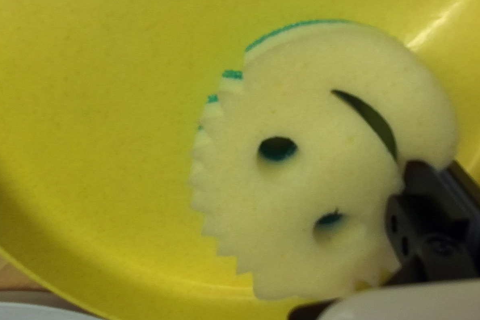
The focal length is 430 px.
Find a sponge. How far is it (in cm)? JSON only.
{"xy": [310, 182], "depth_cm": 15.1}
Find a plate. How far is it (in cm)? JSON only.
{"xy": [75, 129], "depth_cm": 17.9}
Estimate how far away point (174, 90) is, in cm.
17.3
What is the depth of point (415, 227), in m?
0.127
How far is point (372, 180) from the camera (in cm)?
15.0
